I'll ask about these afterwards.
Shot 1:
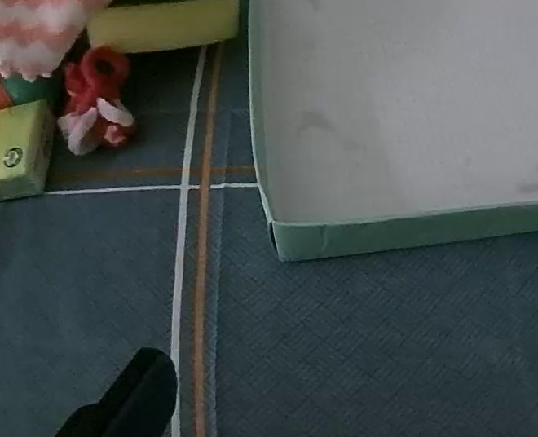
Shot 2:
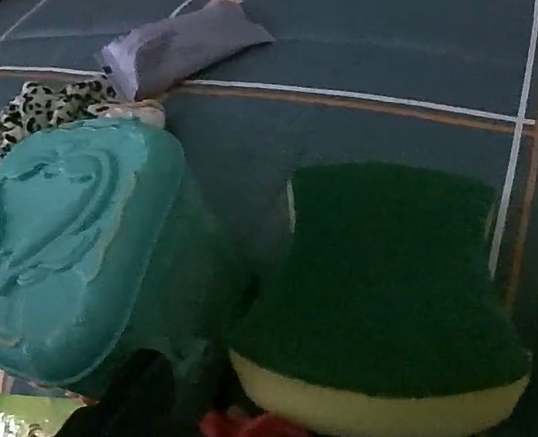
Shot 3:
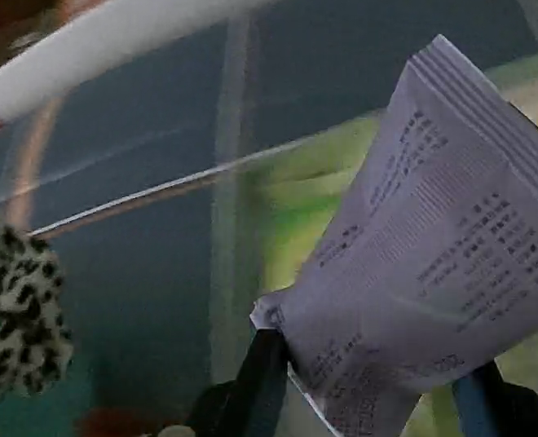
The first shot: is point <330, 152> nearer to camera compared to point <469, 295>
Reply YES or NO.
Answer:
NO
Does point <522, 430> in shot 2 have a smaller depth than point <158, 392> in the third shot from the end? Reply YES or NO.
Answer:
NO
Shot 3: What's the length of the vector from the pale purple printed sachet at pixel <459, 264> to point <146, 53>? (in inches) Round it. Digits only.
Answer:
15
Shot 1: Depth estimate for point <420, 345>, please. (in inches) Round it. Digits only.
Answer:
8
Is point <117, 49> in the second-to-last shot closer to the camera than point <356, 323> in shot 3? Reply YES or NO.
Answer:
NO
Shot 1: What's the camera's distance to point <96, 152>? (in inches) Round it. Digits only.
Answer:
10
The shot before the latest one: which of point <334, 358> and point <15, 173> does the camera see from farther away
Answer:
point <15, 173>
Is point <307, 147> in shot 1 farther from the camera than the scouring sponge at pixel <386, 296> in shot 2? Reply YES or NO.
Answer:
YES
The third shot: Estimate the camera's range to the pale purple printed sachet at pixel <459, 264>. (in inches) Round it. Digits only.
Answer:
3
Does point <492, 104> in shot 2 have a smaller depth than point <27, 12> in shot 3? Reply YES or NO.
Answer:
YES
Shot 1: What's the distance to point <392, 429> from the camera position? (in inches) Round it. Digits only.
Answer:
7
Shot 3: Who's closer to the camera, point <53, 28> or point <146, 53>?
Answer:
point <146, 53>
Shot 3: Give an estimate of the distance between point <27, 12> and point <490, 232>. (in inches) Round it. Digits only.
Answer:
27
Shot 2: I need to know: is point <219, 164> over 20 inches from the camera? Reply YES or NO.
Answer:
NO
